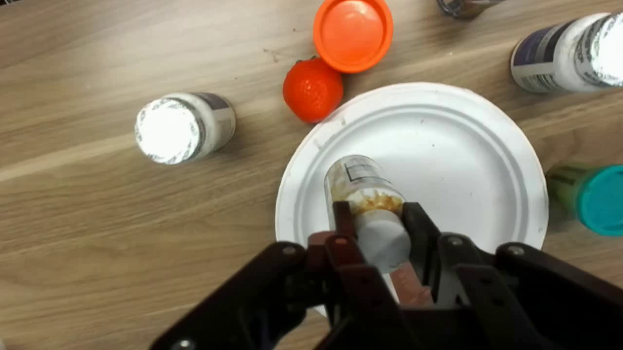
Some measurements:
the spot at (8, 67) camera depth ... 0.292m
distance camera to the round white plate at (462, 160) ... 0.293m
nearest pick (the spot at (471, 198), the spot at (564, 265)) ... The spot at (564, 265)
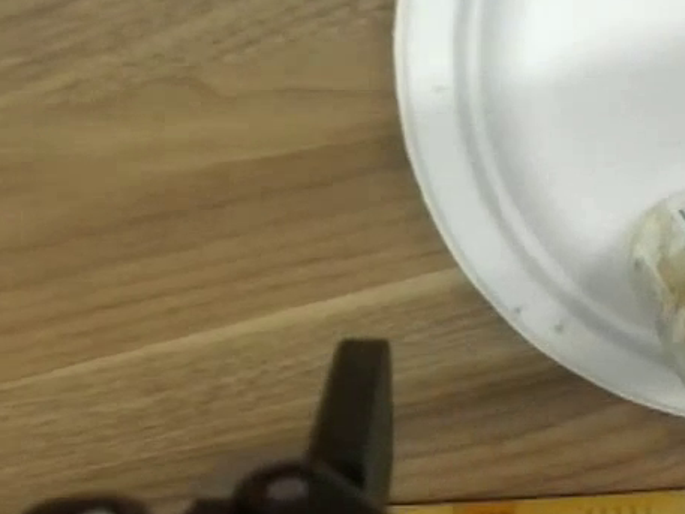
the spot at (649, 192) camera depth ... 0.307m
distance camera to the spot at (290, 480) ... 0.118m
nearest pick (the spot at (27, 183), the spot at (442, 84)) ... The spot at (442, 84)
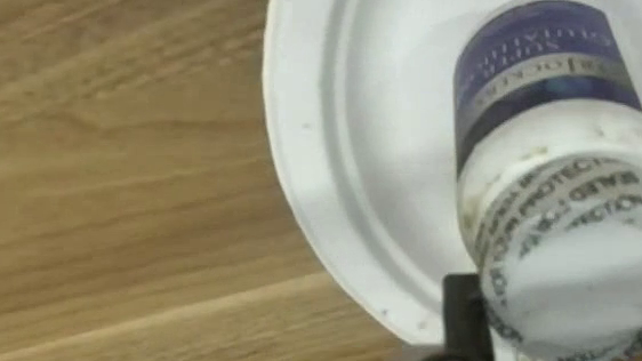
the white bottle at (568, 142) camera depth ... 0.157m
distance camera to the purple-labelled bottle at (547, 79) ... 0.175m
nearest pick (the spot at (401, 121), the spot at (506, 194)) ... The spot at (506, 194)
